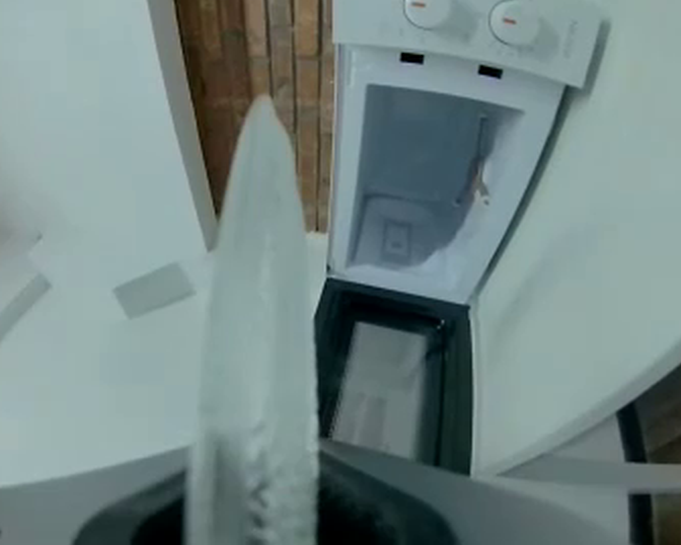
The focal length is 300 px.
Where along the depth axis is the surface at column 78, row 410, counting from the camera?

about 57.0 cm

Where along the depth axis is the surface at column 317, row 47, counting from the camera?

about 57.3 cm

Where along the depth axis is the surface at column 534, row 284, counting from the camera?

about 33.4 cm

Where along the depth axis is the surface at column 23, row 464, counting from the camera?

about 42.4 cm

